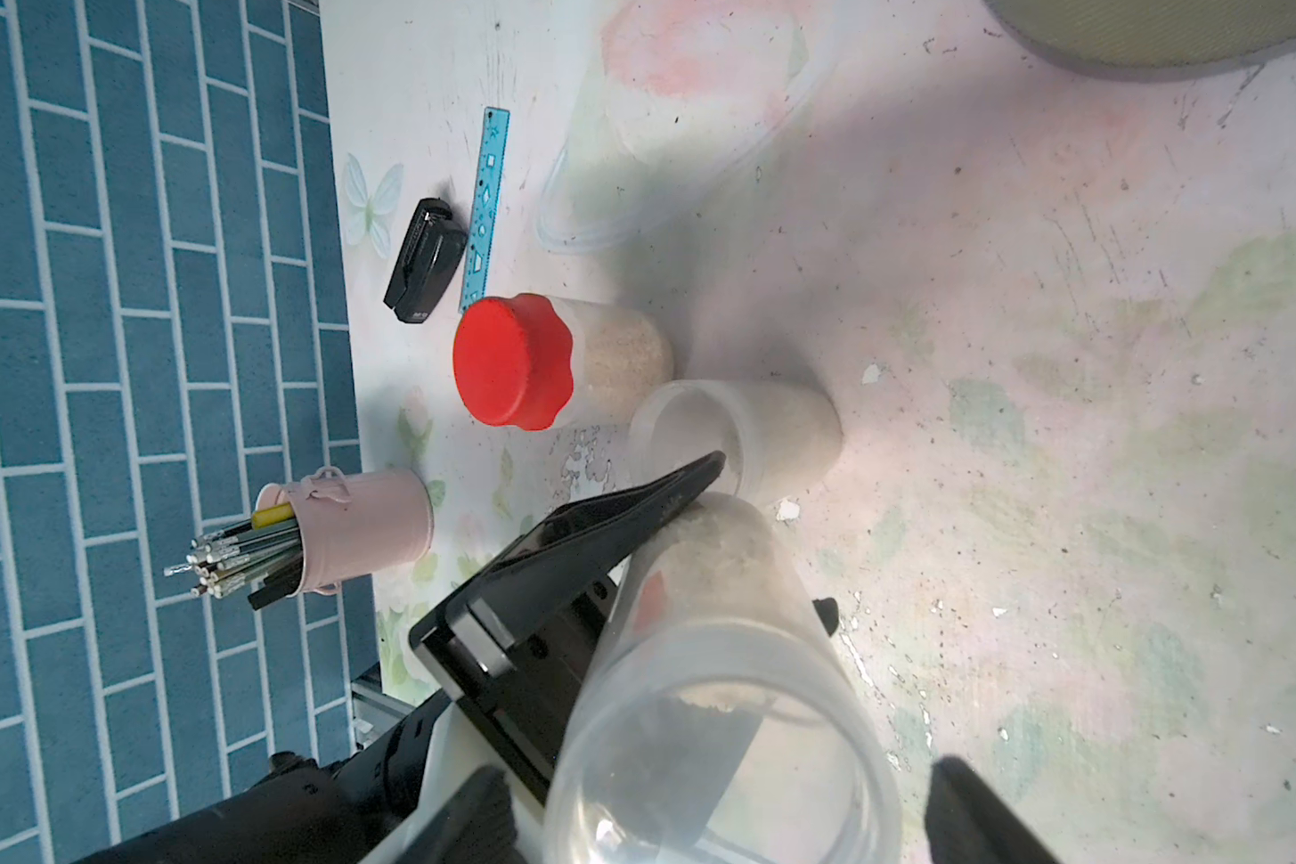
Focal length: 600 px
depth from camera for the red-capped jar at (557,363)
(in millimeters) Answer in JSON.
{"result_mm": 324}
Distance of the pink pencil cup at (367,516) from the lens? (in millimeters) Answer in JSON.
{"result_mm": 540}
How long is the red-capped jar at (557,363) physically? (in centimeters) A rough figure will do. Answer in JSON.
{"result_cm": 14}
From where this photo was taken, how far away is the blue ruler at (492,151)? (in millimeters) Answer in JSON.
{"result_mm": 504}
